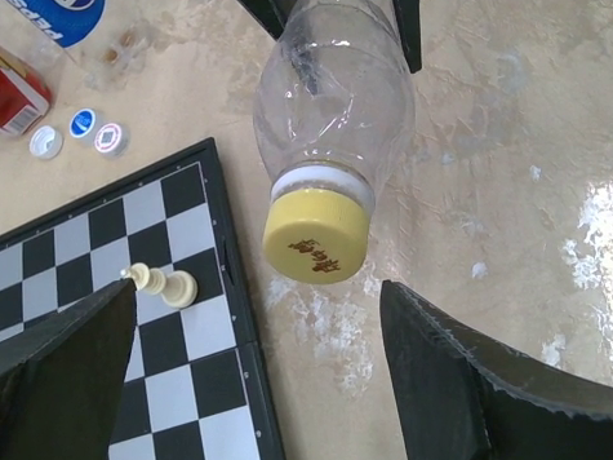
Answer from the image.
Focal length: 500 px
In this image, the depth of the point at (110, 314) is roughly 4.9 inches.
From where the picture was taken, the point at (352, 290) is about 13.0 inches away.
Relative to the camera, the point at (176, 406) sits at a depth of 12.8 inches.
In this image, the depth of the point at (390, 155) is roughly 6.3 inches.
Along the camera's viewing axis, the point at (396, 252) is 12.9 inches out.
The vector from the point at (435, 73) to the point at (352, 290) has a length of 6.4 inches.
